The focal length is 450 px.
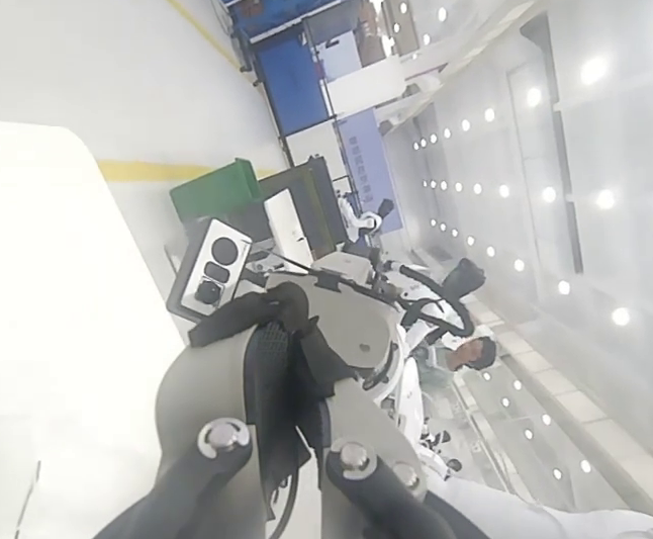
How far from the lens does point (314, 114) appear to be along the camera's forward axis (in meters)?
6.57

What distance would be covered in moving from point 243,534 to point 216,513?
1.1 centimetres

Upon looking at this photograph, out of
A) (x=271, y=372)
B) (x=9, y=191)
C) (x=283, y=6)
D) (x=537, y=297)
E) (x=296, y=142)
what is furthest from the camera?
(x=537, y=297)

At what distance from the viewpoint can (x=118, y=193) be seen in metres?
2.13

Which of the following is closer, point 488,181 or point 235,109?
point 235,109

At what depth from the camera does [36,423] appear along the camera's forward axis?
0.41m

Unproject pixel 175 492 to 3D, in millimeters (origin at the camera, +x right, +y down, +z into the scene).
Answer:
(-28, 41, 76)

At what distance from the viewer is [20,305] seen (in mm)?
452

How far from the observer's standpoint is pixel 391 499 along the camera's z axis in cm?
7.8

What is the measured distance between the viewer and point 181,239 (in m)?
2.60

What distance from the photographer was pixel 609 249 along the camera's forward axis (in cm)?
572.5

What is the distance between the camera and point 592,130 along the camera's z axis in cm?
566.0

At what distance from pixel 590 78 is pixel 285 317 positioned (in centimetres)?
649.0

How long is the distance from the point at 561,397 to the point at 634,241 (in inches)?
94.41

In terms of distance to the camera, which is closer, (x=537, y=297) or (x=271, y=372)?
(x=271, y=372)

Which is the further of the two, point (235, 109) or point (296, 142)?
point (296, 142)

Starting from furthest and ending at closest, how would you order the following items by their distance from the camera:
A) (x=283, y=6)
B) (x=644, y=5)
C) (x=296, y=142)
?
(x=296, y=142)
(x=283, y=6)
(x=644, y=5)

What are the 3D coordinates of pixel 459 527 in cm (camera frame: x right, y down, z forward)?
(2.4, 4.7, 7.7)

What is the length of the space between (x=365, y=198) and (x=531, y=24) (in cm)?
287.3

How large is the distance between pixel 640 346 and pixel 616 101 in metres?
2.75

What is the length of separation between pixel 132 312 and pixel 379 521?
64.8cm

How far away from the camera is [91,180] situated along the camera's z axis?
67.9cm

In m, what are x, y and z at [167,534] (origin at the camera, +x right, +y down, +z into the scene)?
(-0.027, 0.045, 0.068)
